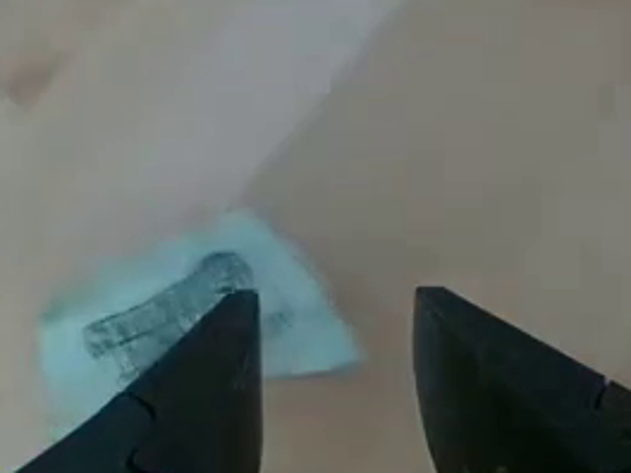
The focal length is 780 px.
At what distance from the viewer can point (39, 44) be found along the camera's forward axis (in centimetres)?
14.7

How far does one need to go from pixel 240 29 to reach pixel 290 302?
53mm

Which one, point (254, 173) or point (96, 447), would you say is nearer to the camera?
point (96, 447)

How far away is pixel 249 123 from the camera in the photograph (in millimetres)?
144

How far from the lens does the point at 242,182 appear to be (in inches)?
5.63

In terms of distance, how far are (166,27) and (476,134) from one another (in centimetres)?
6.2

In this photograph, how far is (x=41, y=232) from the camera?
5.65 inches

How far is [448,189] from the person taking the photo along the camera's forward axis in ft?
0.46

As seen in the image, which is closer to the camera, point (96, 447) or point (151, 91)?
point (96, 447)

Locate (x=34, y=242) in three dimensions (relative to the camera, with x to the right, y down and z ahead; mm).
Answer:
(-53, 1, 143)

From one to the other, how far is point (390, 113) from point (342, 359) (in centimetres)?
4.5

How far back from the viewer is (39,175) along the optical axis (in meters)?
0.14

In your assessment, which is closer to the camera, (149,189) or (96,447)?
(96,447)

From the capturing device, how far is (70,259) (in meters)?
0.14

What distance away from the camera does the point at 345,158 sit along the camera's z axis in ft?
0.47

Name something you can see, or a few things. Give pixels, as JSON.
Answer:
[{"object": "packets", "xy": [192, 309]}]

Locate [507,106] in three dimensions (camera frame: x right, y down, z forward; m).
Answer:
(0.035, -0.024, 0.142)

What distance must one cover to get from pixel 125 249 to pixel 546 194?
7.7 centimetres
